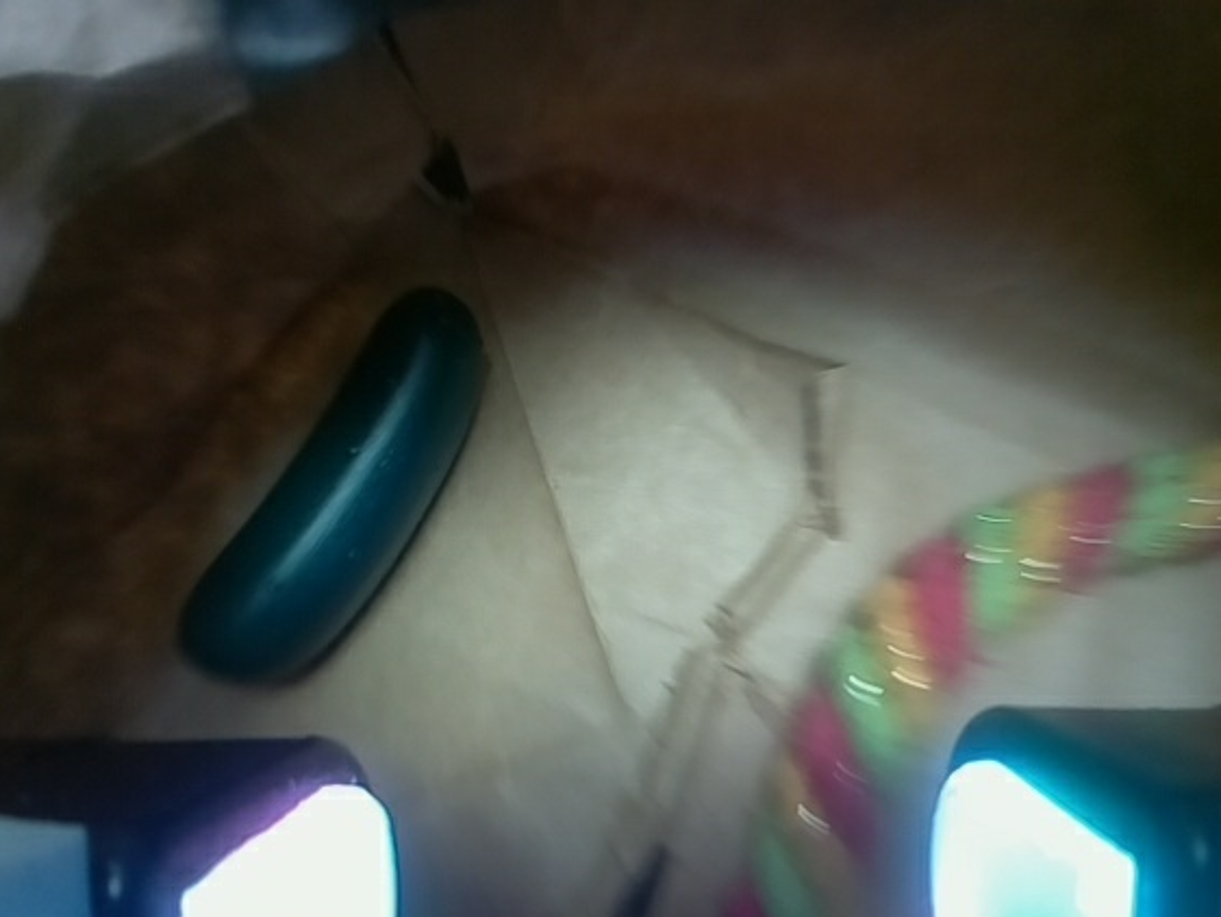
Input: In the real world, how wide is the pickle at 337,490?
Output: 2.3cm
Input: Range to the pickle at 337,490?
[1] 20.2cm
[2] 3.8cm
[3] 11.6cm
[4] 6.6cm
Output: [3] 11.6cm
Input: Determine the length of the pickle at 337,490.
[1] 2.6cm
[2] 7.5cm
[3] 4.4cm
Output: [2] 7.5cm
